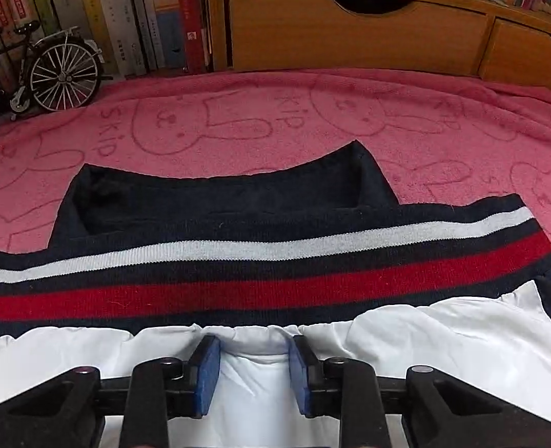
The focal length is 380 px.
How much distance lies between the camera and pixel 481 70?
31.8cm

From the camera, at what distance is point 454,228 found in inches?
6.36

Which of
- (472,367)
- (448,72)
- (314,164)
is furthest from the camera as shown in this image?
(448,72)

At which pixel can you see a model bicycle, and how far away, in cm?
(28, 69), 25.8 cm

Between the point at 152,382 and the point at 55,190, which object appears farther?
the point at 55,190

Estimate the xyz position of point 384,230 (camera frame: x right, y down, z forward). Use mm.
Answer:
(45, 2, 156)

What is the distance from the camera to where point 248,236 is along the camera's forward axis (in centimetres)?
16.0

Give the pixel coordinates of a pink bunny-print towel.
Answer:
(361, 126)

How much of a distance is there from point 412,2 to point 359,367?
0.979 feet

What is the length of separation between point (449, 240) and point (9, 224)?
0.26 metres

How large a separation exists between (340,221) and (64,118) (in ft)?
0.78

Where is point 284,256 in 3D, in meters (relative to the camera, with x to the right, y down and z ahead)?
(0.003, 0.013, 0.152)

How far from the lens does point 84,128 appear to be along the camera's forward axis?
264mm

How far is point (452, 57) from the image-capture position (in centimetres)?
30.6

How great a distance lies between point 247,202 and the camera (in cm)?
20.8

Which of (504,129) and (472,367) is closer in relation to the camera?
(472,367)

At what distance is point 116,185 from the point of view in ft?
0.66

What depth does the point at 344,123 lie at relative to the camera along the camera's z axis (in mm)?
272
